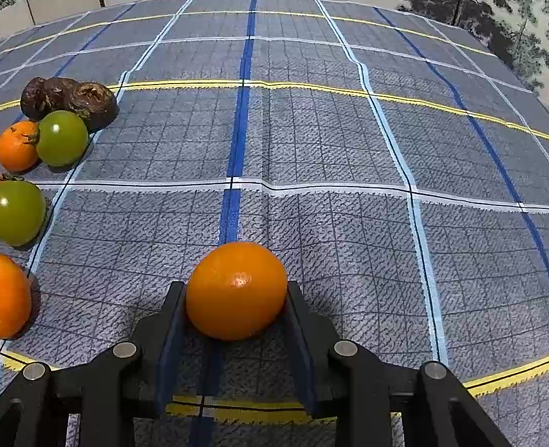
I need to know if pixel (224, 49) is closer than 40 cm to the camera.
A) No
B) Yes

B)

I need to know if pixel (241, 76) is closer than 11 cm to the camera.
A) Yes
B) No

B)

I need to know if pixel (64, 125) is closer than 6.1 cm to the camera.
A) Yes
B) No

B)

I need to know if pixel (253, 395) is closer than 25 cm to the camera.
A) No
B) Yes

B)

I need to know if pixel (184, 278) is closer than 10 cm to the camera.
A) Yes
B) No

B)

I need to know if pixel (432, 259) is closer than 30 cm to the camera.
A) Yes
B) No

A)

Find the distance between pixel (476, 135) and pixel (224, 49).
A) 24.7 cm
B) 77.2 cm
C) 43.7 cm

A)

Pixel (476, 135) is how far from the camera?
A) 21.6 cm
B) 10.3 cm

A)

